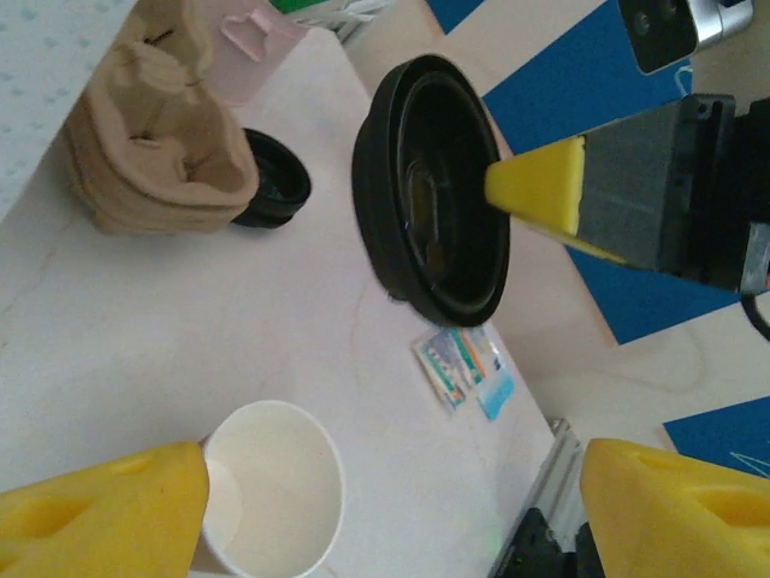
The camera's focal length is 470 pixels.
Suppose the cup is pushed on its right side, camera view. Does it slide toward the black lid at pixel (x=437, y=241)?

no

Filling the blank in 'the black lid is to the ___ of the cup', which word makes it false, left or right?

left

